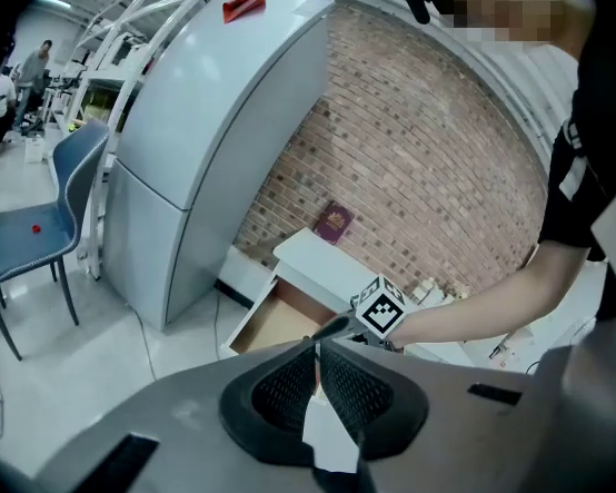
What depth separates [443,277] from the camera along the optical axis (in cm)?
100.3

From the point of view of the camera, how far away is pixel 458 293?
86.1 centimetres

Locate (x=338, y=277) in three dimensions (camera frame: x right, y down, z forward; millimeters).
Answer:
(111, 113, 596)

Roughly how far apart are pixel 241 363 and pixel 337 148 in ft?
3.480

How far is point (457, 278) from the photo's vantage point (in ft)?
3.250

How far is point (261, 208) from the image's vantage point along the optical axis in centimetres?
102.6

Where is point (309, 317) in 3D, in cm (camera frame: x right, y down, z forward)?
(0.6, 28.3, 63.3)

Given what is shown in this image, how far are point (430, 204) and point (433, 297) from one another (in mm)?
621

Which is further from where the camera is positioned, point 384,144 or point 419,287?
point 419,287

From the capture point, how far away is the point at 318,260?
0.624 m

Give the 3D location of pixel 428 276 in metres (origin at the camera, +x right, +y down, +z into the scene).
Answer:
(0.846, 0.202, 1.014)

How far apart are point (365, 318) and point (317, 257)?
40.7cm

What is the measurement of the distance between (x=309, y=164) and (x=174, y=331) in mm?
1188

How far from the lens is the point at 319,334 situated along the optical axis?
12.78 inches

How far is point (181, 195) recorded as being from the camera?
0.434 m

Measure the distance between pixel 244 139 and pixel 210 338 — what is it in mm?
975

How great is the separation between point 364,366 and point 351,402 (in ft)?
0.078

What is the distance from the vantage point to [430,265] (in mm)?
994

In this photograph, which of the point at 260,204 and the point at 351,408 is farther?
the point at 260,204

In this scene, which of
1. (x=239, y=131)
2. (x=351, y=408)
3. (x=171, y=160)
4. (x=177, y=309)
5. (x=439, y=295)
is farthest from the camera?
(x=439, y=295)

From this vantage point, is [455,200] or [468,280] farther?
[468,280]

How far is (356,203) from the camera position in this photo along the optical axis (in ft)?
3.151

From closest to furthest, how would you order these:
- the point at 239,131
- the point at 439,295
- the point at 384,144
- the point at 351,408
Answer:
the point at 351,408 → the point at 239,131 → the point at 384,144 → the point at 439,295
